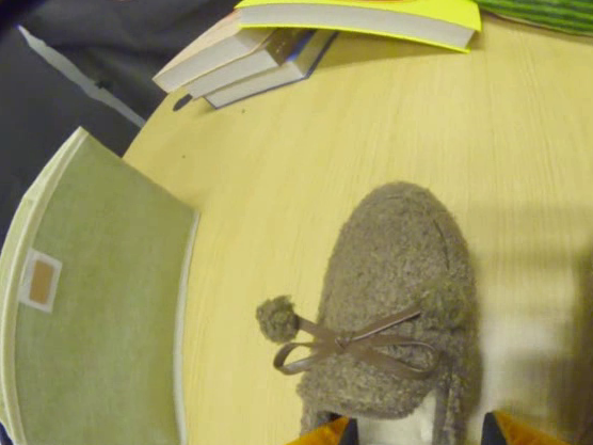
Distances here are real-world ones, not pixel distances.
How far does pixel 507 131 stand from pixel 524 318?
17.1cm

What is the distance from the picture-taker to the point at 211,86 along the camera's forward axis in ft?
1.480

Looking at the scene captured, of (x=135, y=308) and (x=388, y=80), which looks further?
(x=388, y=80)

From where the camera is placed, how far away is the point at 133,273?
29.6 centimetres

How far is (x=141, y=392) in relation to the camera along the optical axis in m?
0.253

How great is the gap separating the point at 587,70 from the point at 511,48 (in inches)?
3.63

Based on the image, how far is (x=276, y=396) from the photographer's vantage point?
225mm

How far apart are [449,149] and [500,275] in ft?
0.418

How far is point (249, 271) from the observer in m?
0.302

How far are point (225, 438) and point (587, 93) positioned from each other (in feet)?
1.506

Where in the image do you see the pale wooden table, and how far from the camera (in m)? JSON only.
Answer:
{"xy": [531, 139], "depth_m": 0.218}

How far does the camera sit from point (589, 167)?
18.0cm

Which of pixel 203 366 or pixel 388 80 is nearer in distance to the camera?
pixel 203 366

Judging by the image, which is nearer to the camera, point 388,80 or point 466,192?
point 466,192

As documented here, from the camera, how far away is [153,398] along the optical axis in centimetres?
25.8

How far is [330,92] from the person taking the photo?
39.3 centimetres

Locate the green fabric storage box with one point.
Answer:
(89,320)

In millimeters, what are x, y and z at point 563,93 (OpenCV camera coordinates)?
(213, -149, 225)

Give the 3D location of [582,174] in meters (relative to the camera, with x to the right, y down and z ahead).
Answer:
(0.187, -0.050, 0.180)
